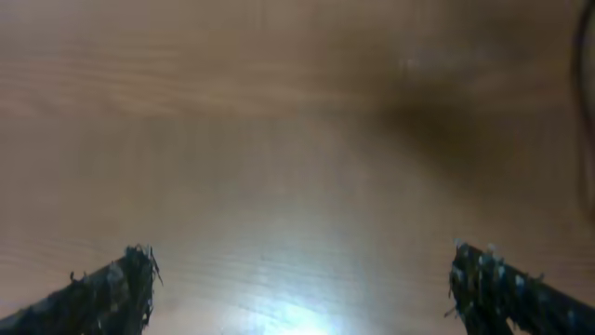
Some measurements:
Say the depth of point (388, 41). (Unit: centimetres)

26.1 centimetres

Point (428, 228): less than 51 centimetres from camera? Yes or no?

yes

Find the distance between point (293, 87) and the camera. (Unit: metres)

0.275 metres

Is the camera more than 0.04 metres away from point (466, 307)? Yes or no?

yes

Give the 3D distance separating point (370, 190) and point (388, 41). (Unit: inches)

5.1 inches

